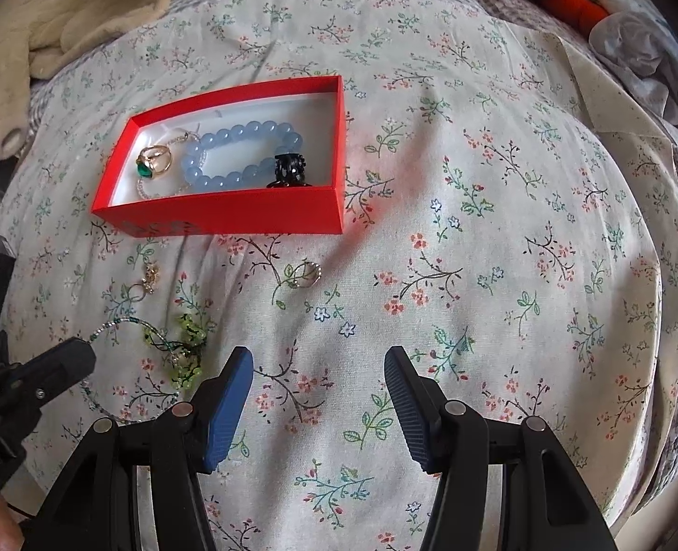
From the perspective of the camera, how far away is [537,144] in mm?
204

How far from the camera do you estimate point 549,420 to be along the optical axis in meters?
0.144

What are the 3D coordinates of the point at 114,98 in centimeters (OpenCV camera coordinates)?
(-33.4, -27.3, 27.2)

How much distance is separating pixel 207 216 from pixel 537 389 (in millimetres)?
249

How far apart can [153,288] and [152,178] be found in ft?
0.277

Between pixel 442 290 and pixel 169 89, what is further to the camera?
pixel 169 89

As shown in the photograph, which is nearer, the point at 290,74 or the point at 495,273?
the point at 495,273

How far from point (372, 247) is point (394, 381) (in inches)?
3.73

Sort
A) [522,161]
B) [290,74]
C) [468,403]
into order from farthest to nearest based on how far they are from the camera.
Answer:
1. [290,74]
2. [522,161]
3. [468,403]

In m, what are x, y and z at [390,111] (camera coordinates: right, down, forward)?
(0.046, -0.140, 0.216)

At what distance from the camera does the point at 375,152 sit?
0.206 m

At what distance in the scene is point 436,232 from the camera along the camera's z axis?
18.4 centimetres

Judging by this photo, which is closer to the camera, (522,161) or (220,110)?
(220,110)

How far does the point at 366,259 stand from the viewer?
17.8cm

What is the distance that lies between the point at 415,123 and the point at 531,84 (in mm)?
238

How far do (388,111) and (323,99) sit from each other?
7.7cm

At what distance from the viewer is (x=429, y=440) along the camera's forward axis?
2.68 inches

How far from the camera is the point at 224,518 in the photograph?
0.126 m

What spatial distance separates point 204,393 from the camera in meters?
0.082

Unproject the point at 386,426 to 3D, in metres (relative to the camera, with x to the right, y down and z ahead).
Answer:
(0.028, 0.087, 0.149)

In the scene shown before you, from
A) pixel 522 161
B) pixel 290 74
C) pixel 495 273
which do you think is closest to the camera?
pixel 495 273

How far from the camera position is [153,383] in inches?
6.47

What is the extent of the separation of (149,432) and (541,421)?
0.118 m
